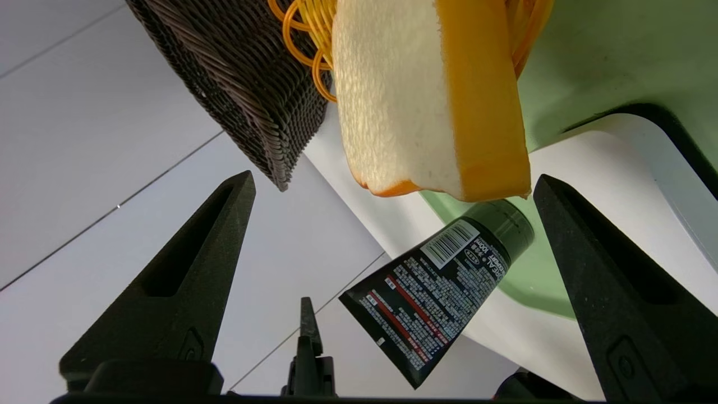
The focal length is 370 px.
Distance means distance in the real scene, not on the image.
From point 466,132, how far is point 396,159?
43mm

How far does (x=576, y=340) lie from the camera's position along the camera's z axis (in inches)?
12.03

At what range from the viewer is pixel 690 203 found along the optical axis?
118 millimetres

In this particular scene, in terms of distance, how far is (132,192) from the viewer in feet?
2.200

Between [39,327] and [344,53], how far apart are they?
0.775 m

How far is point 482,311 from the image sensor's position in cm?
47.1

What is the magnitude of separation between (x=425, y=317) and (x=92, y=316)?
2.213 ft

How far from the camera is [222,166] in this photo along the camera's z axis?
71.5 centimetres

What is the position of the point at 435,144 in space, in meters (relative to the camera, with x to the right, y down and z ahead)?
(0.020, -0.016, 0.100)

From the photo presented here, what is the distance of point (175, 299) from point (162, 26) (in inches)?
14.51

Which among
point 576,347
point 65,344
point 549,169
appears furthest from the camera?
point 65,344

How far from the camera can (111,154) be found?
21.14 inches

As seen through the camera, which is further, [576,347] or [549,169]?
[576,347]

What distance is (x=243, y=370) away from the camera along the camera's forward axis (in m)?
0.700

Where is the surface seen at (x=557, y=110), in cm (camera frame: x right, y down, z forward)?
(8.9, -4.3, 16.6)

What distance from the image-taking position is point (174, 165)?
0.692 meters

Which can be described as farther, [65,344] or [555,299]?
[65,344]

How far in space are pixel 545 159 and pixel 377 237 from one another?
1.827 feet

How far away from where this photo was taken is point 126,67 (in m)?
0.392

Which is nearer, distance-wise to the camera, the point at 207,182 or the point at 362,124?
the point at 362,124

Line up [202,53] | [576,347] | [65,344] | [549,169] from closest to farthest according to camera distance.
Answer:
[549,169] → [202,53] → [576,347] → [65,344]

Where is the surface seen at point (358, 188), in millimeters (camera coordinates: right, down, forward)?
(-5, -24, 576)
